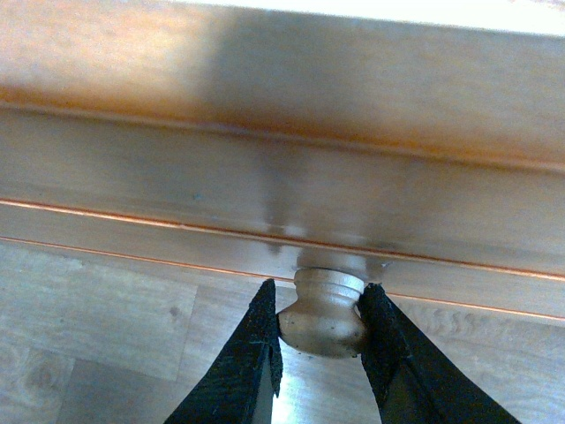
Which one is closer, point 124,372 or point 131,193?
point 131,193

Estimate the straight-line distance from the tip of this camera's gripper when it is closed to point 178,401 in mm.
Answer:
362

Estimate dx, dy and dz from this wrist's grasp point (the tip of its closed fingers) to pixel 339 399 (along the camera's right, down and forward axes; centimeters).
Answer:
(5.4, 17.7, 28.1)

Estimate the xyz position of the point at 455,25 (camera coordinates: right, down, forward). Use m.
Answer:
(0.016, -0.018, 0.032)

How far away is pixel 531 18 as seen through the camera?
0.108ft

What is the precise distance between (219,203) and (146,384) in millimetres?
405

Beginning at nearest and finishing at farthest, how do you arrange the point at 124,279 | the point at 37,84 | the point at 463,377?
the point at 37,84 < the point at 463,377 < the point at 124,279

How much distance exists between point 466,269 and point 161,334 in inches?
15.60

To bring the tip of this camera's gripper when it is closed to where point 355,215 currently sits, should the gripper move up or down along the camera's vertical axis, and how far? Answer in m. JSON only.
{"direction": "up", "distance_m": 0.023}

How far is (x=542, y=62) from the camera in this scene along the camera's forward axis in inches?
1.41

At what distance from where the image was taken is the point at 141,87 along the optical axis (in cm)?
4.3

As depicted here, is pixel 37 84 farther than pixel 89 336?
No

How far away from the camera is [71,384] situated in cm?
39.7

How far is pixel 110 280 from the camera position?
0.430 m

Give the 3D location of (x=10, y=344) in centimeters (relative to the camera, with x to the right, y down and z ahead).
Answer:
(-32.2, 15.1, 41.1)

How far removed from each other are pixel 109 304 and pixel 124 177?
41.7cm

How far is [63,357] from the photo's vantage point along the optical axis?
40.5 centimetres

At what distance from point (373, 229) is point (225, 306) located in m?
0.373

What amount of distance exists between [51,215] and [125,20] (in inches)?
2.58

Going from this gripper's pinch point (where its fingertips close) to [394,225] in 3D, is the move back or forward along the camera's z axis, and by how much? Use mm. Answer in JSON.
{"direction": "back", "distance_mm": 36}

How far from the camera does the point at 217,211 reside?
0.228ft

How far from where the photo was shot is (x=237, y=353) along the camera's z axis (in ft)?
0.231

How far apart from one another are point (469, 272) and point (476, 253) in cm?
1.5

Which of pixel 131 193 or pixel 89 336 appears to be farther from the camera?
pixel 89 336

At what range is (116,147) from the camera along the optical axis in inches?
2.13

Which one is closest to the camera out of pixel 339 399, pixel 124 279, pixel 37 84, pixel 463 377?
pixel 37 84

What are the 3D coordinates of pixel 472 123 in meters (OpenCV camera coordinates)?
(0.023, -0.011, 0.042)
